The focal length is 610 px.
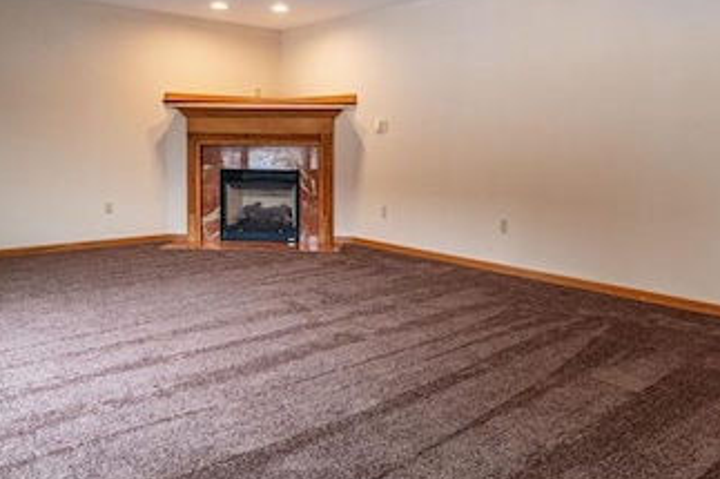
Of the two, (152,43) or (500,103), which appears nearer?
(500,103)

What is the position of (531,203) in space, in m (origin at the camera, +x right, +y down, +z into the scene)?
(1.37, -0.30, 4.81)

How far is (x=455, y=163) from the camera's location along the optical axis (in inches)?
212

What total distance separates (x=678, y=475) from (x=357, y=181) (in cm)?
465

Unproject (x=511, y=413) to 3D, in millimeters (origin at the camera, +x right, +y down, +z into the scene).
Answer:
(614, 686, 2517)

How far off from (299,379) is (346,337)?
0.62 m

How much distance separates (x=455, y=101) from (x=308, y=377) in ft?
10.6

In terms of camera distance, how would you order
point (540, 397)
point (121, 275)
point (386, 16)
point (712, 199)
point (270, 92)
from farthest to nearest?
point (270, 92) → point (386, 16) → point (121, 275) → point (712, 199) → point (540, 397)

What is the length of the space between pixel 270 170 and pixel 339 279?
1959 millimetres

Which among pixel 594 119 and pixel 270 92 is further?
pixel 270 92

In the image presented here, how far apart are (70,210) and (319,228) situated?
2.37 metres

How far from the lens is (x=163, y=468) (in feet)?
7.08

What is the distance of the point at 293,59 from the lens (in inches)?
276

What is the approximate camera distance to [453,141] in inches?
211

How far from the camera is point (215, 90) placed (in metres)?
6.68

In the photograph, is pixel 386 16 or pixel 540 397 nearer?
pixel 540 397

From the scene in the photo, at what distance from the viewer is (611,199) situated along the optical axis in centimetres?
430

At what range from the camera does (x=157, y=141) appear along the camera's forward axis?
20.9ft

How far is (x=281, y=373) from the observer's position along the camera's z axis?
2.95 meters

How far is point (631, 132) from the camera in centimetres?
414

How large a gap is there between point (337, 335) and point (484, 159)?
2358 millimetres

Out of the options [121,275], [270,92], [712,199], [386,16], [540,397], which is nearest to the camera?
[540,397]

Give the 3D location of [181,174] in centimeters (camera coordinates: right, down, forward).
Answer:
(-184, -70, 644)
